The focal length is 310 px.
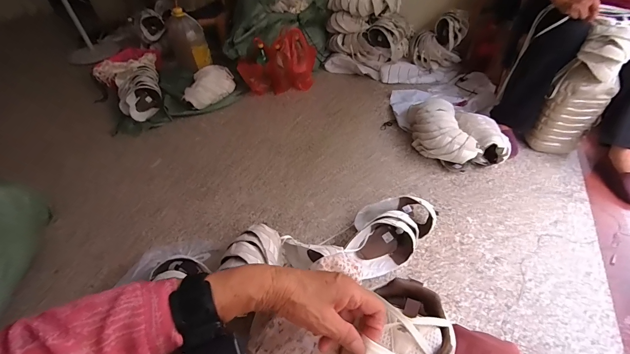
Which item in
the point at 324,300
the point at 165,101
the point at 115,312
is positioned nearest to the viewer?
the point at 115,312

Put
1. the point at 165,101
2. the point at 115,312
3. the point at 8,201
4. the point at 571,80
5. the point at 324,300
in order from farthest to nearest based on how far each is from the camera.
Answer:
the point at 165,101
the point at 571,80
the point at 8,201
the point at 324,300
the point at 115,312

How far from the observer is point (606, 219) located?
979 mm

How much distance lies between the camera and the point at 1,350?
220 millimetres

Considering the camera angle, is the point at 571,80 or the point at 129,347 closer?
the point at 129,347

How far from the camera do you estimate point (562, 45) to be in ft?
3.381

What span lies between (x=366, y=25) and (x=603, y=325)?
5.268 feet

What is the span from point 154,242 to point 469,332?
0.945 metres

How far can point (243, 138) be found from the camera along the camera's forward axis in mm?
1353

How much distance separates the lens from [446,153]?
1.095 m

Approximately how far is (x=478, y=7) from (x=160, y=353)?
2.180m

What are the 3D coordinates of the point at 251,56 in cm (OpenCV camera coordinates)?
(-33.2, -62.8, 159.2)

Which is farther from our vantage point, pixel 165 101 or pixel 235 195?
pixel 165 101

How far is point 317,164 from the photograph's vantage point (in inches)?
49.06

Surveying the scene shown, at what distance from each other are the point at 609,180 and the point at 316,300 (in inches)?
50.89

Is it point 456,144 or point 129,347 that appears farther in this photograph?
point 456,144

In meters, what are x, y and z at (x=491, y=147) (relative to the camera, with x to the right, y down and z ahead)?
(0.631, -0.105, 1.093)

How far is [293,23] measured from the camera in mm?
1699

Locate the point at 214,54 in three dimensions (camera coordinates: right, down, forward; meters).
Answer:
(-0.600, -0.731, 1.822)

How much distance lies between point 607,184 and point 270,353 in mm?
1305

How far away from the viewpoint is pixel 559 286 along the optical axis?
83.3 centimetres

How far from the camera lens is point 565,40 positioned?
102.1 cm

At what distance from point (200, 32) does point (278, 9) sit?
438 mm
